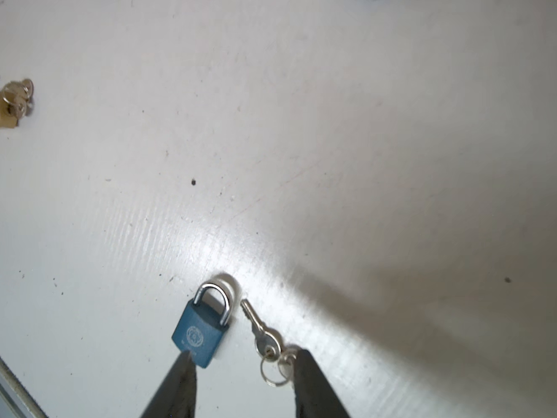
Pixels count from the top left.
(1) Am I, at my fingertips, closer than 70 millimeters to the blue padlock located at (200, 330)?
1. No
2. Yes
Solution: 2
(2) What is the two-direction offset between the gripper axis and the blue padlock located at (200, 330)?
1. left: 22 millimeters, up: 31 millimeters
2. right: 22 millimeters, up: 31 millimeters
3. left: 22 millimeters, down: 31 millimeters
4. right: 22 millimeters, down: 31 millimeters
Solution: 3
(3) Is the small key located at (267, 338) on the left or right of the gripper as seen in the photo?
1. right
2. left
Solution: 1
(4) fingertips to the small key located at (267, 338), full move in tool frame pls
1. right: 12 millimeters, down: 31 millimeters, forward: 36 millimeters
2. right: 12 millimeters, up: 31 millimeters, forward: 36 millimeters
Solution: 1
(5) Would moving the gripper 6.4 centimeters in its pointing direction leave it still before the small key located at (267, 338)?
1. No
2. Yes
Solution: 1
